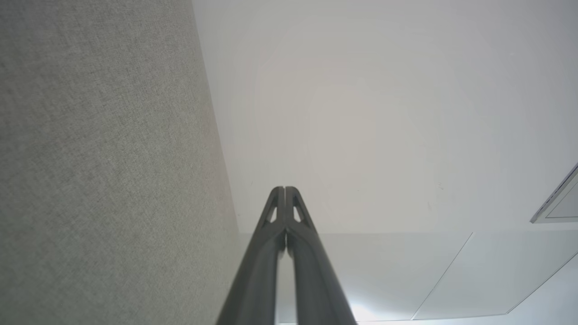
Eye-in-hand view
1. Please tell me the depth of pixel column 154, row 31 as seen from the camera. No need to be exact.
It's about 0.21 meters away.
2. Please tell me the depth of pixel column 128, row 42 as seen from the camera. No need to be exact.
It's about 0.17 meters away.
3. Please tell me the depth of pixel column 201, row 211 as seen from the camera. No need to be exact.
It's about 0.32 meters away.
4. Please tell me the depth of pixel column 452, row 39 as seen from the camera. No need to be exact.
It's about 0.43 meters away.
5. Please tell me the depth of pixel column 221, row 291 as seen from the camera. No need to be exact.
It's about 0.39 meters away.
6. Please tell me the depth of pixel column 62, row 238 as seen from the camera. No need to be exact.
It's about 0.13 meters away.
